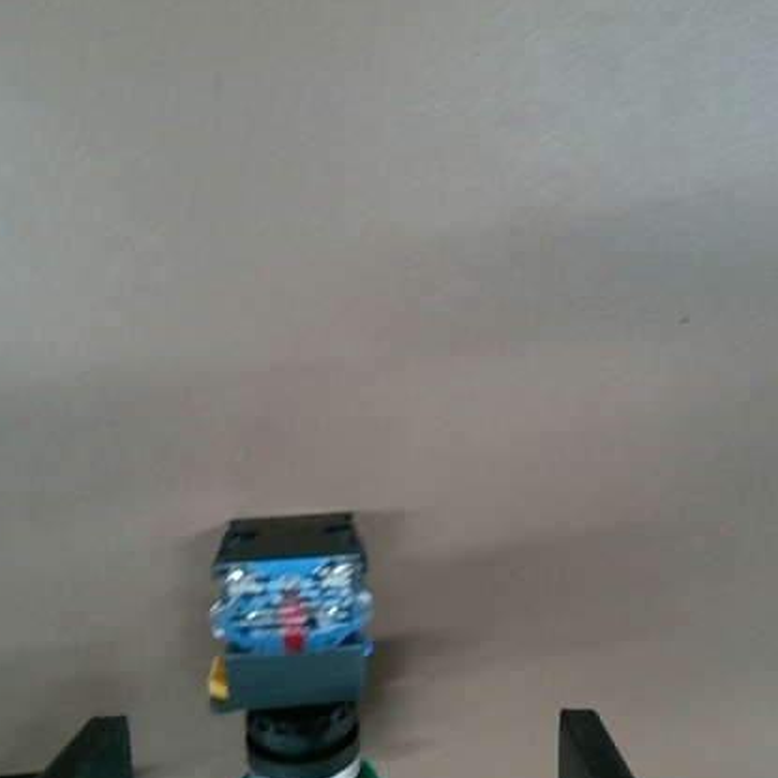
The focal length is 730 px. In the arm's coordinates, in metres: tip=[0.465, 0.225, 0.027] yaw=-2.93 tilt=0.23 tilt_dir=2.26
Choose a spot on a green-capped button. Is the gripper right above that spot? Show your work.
Green-capped button: at (293, 730)
Where the gripper would land: (348, 703)
Error right in the image ≈ -0.014 m
Error up in the image ≈ -0.006 m
Image right, in the arm's axes = (cos(yaw), sin(yaw)) = (cos(-2.93), sin(-2.93)) = (-0.978, -0.210)
Image up, in the arm's axes = (-sin(yaw), cos(yaw)) = (0.210, -0.978)
Move = error right × image right + error up × image up = -0.014 × (-0.978, -0.210) + (-0.006) × (0.210, -0.978) = (0.012, 0.009) m
New position = tip + move = (0.465, 0.225) + (0.012, 0.009) = (0.477, 0.234) m
Distance to move = √(0.012² + 0.009²) = 0.015 m
Lined up (within 0.02 m)? 0.015 < 0.02, so yes
